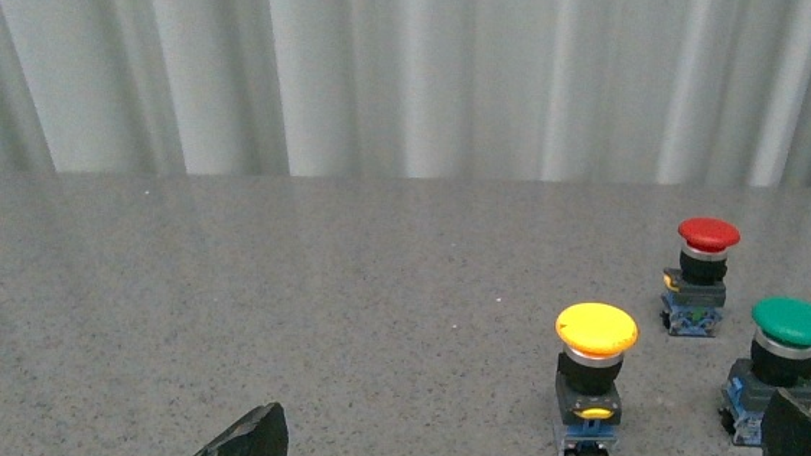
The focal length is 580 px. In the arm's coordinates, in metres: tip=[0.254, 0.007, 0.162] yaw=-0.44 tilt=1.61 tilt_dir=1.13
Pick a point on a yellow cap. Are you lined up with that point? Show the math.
Yellow cap: pixel (595, 329)
Spot straight below the gripper: below the image
Error right in the image ≈ 0.056 m
Error up in the image ≈ 0.156 m
Image right, in the arm's axes = (cos(yaw), sin(yaw)) = (cos(-0.44), sin(-0.44)) = (0.905, -0.426)
Image up, in the arm's axes = (-sin(yaw), cos(yaw)) = (0.426, 0.905)
Move = error right × image right + error up × image up = 0.056 × (0.905, -0.426) + 0.156 × (0.426, 0.905) = (0.117, 0.117) m
Target = tip + move = (0.254, 0.007) + (0.117, 0.117) = (0.371, 0.124) m
Length of the move = √(0.117² + 0.117²) = 0.165 m
Lined up (within 0.02 m)? 0.165 ≥ 0.02, so no
